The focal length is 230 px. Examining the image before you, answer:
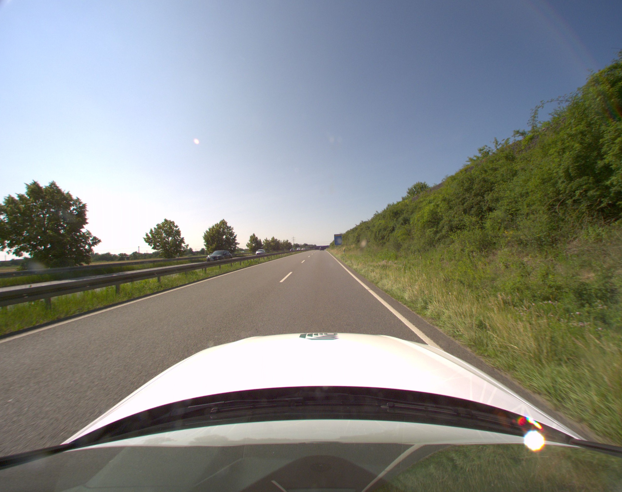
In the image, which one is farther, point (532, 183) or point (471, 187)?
point (471, 187)

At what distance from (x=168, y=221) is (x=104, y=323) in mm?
32897

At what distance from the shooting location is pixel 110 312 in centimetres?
570

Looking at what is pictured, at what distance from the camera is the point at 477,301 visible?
21.1ft

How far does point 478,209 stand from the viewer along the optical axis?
10.7 metres

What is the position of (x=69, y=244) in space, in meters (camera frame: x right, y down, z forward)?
(-19.05, 0.01, 18.03)

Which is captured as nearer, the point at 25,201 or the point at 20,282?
the point at 20,282

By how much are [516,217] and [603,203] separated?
12.5 ft

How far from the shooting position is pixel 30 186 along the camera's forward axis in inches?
697

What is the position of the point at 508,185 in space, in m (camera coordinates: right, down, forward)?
(8.36, -2.53, 10.08)

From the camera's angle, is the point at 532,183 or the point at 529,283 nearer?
the point at 529,283

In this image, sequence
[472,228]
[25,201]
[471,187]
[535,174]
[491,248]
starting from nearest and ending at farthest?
[535,174] → [491,248] → [472,228] → [471,187] → [25,201]

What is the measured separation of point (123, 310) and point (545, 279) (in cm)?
1037

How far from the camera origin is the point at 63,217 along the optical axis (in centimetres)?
1827

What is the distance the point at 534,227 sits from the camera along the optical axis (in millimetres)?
7674

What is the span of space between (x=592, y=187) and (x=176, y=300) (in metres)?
11.6

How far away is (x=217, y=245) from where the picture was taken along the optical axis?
46801 mm

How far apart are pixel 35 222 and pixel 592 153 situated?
29651mm

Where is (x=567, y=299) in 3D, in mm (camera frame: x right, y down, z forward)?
(5089, 1090, 4691)

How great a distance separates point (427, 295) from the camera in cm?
522

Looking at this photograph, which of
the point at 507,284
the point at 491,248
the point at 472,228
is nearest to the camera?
the point at 507,284

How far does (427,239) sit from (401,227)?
18.8 feet

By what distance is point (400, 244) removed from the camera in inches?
772
